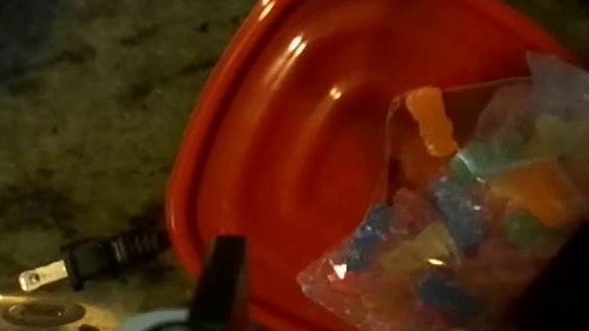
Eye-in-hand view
Locate the bag and estimate the distance from the camera (millimeters). Don't guess: give "NOT_FOUND" if it isn't shown.
[478, 207], 283 millimeters
What's the camera depth reading for the plug (millimeters)? Just the number. Don't guess: give "NOT_FOUND" if it isn't shown.
296
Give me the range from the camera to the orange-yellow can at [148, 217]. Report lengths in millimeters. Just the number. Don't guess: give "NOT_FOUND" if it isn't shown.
NOT_FOUND
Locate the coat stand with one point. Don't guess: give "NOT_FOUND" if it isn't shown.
NOT_FOUND
Looking at this photo, what's the depth of the spot at pixel [149, 252] (millimeters)? Just the number.
308
